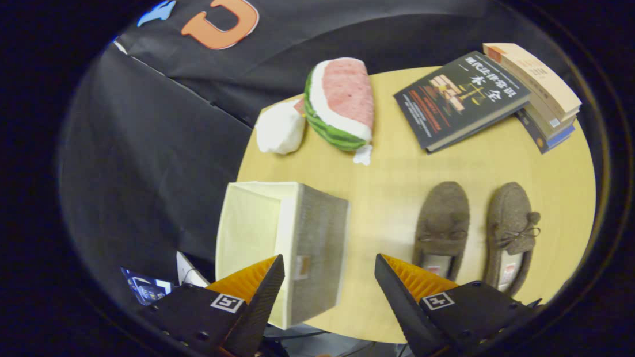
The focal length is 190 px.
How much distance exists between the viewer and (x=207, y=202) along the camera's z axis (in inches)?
36.29

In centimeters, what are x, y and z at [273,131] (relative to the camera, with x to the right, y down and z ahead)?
(-11.4, -13.6, 45.6)

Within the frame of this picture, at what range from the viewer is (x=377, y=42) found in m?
0.40

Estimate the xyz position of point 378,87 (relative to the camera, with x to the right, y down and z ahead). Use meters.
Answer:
(0.167, -0.297, 0.446)

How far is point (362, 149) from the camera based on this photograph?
1.275ft

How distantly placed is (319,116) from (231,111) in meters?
0.78

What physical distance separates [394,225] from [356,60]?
1.563 ft

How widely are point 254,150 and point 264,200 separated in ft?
1.03

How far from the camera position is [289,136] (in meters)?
0.46

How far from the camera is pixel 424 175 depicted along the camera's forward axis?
0.31 m

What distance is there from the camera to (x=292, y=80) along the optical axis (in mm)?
646

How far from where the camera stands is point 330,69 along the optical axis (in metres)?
0.36

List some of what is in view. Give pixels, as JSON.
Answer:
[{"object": "box", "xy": [284, 242]}]

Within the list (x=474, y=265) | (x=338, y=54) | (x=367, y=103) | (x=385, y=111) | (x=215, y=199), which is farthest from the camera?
(x=215, y=199)

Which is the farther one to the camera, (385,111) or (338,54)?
(338,54)

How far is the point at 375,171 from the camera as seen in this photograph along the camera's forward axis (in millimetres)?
368

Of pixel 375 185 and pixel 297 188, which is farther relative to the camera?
pixel 375 185

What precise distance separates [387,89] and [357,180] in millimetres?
308
